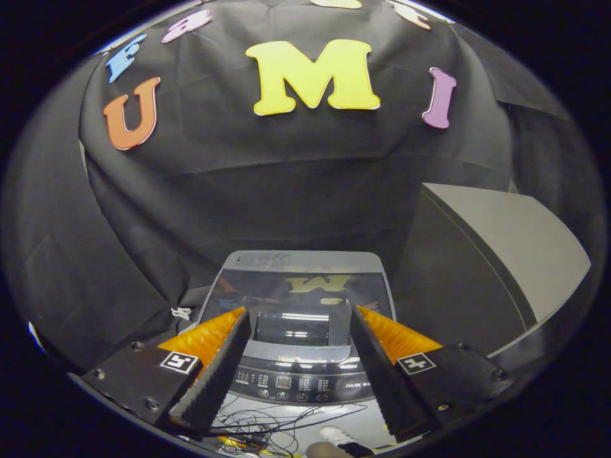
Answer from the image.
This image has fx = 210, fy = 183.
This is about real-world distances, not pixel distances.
The direct distance between the spot at <140, 203> and the spot at <267, 217> works out to 21.1in.
The estimated depth of the spot at <140, 203> from the camera is 23.9in.
The camera sees the spot at <363, 302> at a depth of 13.7in.
Between the spot at <349, 256> and the spot at <352, 193>, the one more in the foreground is the spot at <349, 256>.
The spot at <352, 193> and the spot at <365, 119> are 10.9in apart.
Checking the spot at <365, 119> against the spot at <335, 260>, the one with less depth is the spot at <335, 260>.
In this image, the depth of the spot at <267, 217> is roughly 27.4in.
